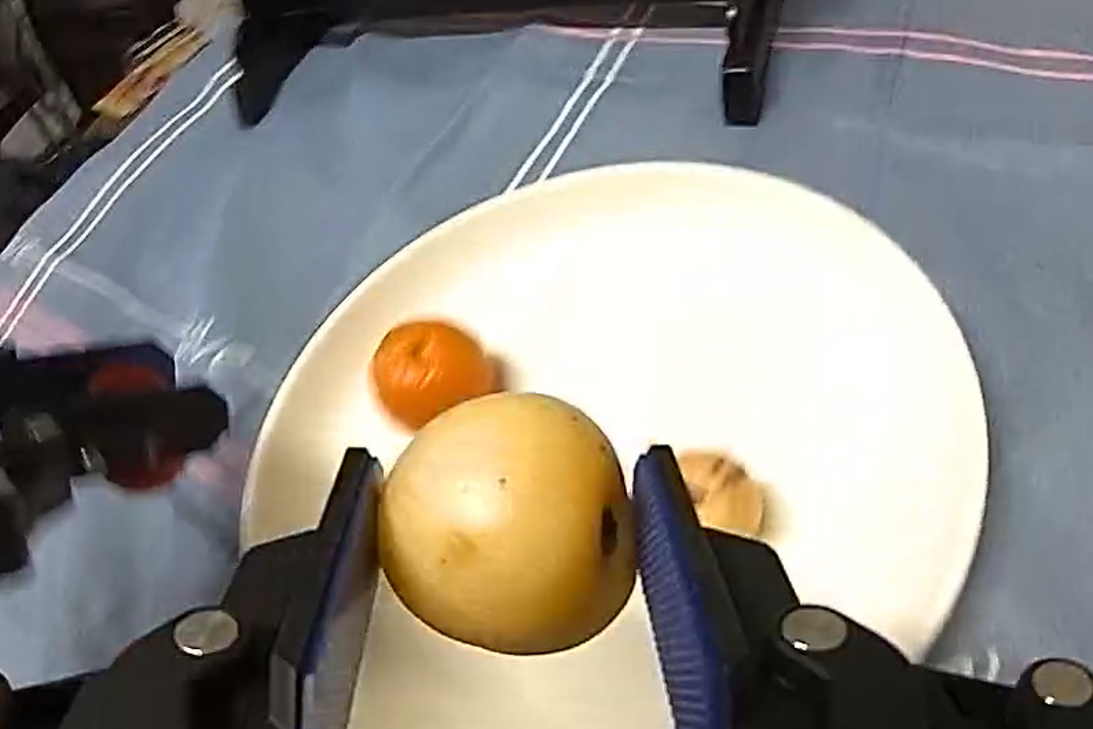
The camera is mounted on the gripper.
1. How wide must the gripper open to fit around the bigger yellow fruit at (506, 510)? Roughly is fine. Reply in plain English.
A grasp on the bigger yellow fruit at (506, 510) requires a jaw opening of about 3 cm.
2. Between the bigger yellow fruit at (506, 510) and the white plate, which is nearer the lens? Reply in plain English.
Depth-wise, of the white plate and the bigger yellow fruit at (506, 510), the nearer is the bigger yellow fruit.
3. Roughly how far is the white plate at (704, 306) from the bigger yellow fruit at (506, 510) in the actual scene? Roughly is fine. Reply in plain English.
Measured point to point, the white plate at (704, 306) and the bigger yellow fruit at (506, 510) are 23 cm apart.
